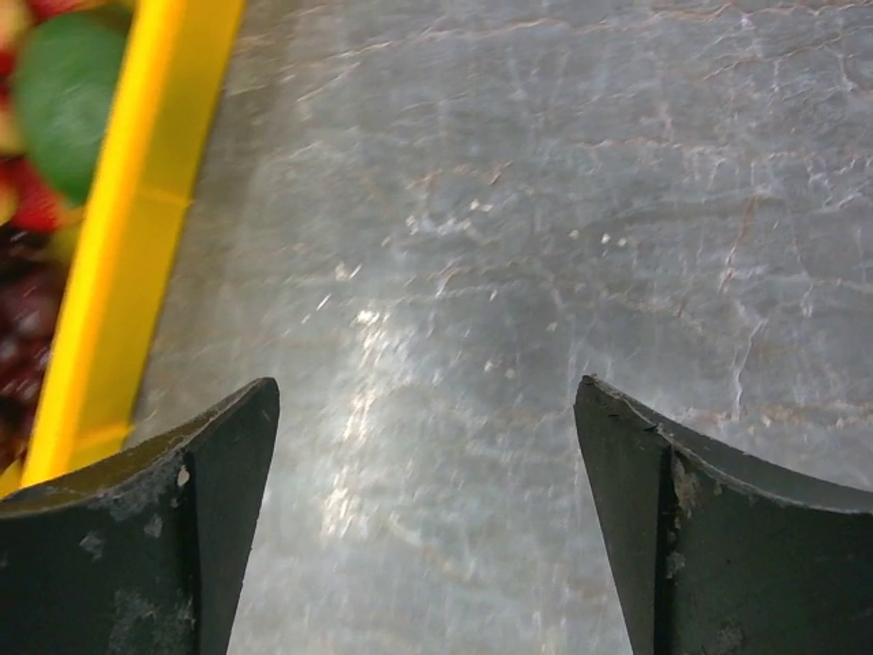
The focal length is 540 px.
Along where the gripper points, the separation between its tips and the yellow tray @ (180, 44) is 16.2 cm.
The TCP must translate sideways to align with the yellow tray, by 10.6 cm left.
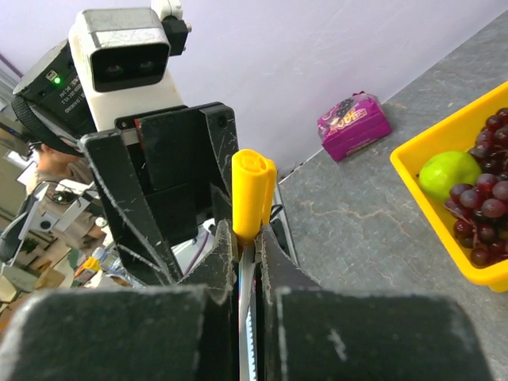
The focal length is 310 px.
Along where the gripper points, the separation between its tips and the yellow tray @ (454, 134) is 26.6 cm.
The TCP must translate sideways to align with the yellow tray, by 30.2 cm right.
